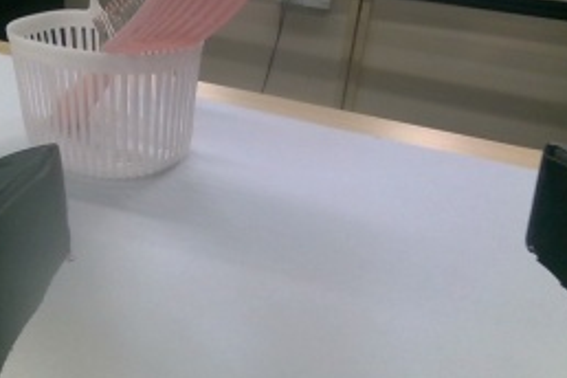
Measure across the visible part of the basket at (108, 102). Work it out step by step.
Physical span: about 12.1 cm
Opposite edges: (18, 86), (195, 105)
Span in the image = sqrt((195 - 18)^2 + (105 - 86)^2) = 178 px
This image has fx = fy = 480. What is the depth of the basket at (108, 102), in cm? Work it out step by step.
Distance from the camera = focal length * physical span / span in the image = 480 * 12.1 / 178 = 32.6 cm
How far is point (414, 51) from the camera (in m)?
1.453
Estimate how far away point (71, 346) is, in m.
0.208
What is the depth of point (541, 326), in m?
0.238
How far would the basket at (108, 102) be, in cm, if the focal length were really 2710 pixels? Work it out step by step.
Distance from the camera = focal length * physical span / span in the image = 2710 * 12.1 / 178 = 184.2 cm
